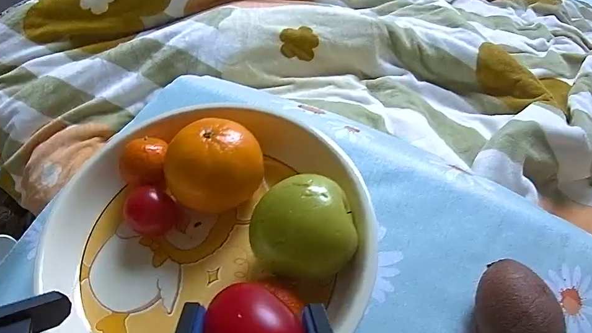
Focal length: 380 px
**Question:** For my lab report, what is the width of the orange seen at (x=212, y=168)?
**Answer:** Close to 5.7 cm.

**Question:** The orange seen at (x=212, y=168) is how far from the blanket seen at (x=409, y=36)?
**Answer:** Straight line: 51.2 cm.

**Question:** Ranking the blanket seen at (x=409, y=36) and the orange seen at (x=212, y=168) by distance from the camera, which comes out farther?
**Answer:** I'd go with the blanket.

